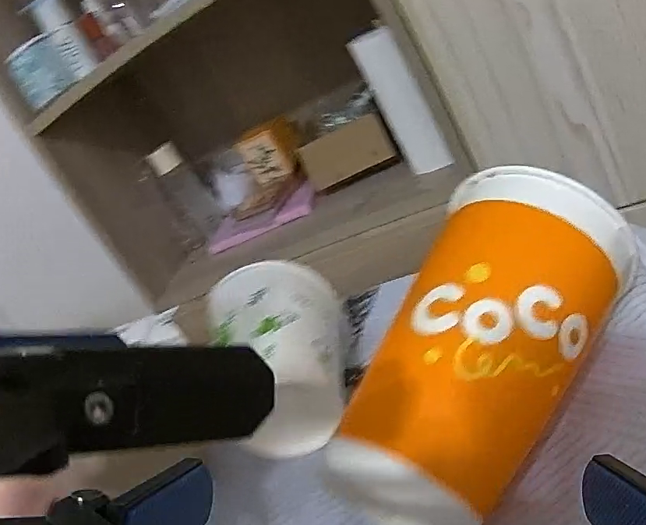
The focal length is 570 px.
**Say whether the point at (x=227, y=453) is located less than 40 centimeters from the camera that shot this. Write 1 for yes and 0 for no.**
1

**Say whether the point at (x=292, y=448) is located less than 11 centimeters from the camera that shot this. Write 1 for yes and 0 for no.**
0

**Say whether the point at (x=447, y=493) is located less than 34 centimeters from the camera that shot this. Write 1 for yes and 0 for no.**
1

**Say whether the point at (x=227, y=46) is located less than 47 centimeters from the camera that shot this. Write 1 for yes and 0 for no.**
0

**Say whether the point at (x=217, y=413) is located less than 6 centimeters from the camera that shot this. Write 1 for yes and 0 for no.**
0

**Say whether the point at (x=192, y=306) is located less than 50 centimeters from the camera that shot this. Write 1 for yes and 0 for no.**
0

